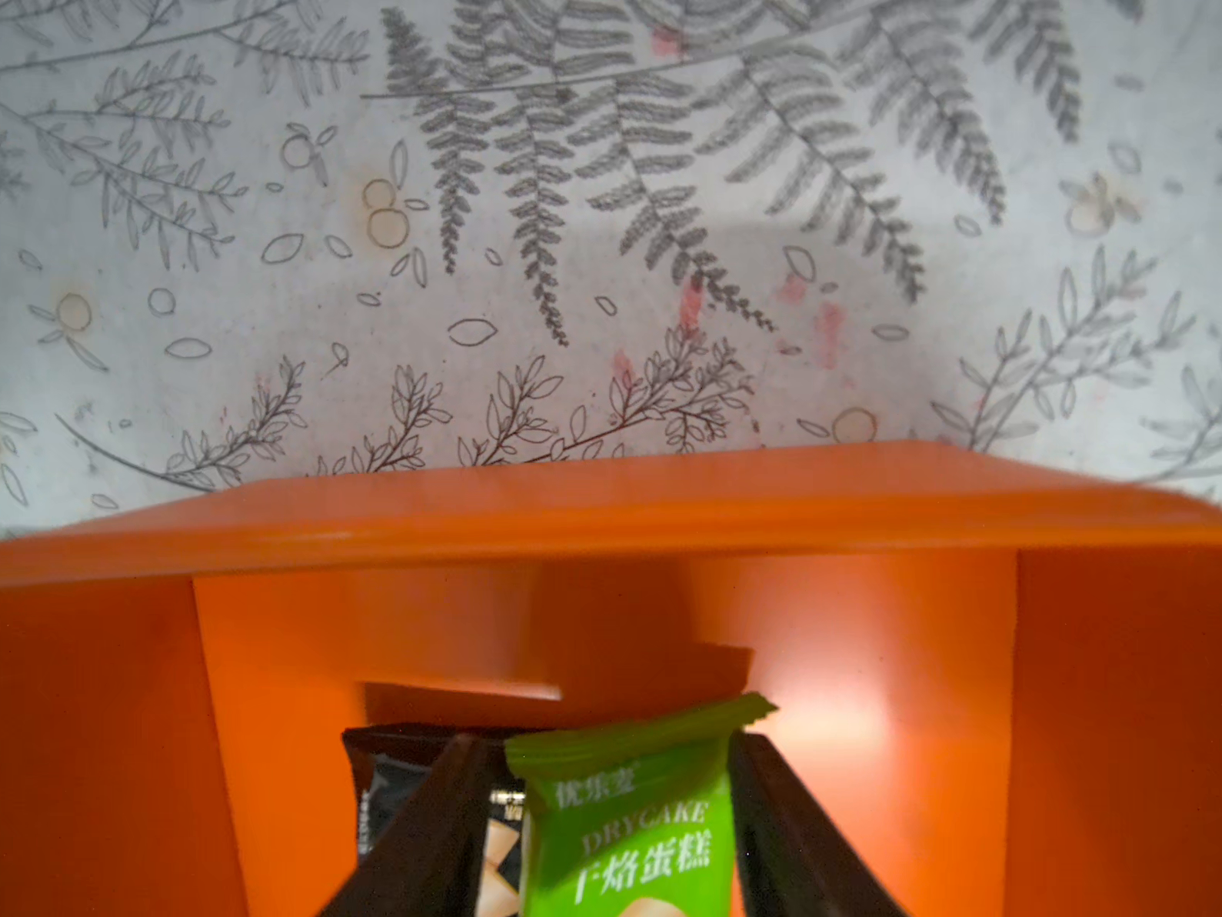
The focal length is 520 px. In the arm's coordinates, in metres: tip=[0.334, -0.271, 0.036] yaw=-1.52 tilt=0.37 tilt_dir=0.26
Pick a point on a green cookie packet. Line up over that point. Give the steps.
Green cookie packet: at (631, 832)
Going straight down, the gripper lands at: (600, 747)
Gap right in the picture ≈ 0.006 m
Gap up in the picture ≈ -0.014 m
Picture right, in the arm's axes = (cos(yaw), sin(yaw)) = (cos(-1.52), sin(-1.52)) = (0.051, -0.999)
Picture up, in the arm's axes = (-sin(yaw), cos(yaw)) = (0.999, 0.051)
Move = gap right × picture right + gap up × picture up = 0.006 × (0.051, -0.999) + (-0.014) × (0.999, 0.051) = (-0.014, -0.007) m
Target = tip + move = (0.334, -0.271) + (-0.014, -0.007) = (0.320, -0.278) m
Distance to move = √((-0.014)² + (-0.007)²) = 0.016 m
Already lined up (within 0.02 m)? 0.016 < 0.02, so yes
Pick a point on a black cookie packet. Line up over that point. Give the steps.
Black cookie packet: at (377, 790)
Going straight down, the gripper lands at: (600, 747)
Gap right in the picture ≈ -0.049 m
Gap up in the picture ≈ -0.017 m
Picture right, in the arm's axes = (cos(yaw), sin(yaw)) = (cos(-1.52), sin(-1.52)) = (0.051, -0.999)
Picture up, in the arm's axes = (-sin(yaw), cos(yaw)) = (0.999, 0.051)
Move = gap right × picture right + gap up × picture up = -0.049 × (0.051, -0.999) + (-0.017) × (0.999, 0.051) = (-0.019, 0.048) m
Target = tip + move = (0.334, -0.271) + (-0.019, 0.048) = (0.315, -0.223) m
Distance to move = √((-0.019)² + 0.048²) = 0.052 m
Already lined up (within 0.02 m)? 0.052 ≥ 0.02, so no
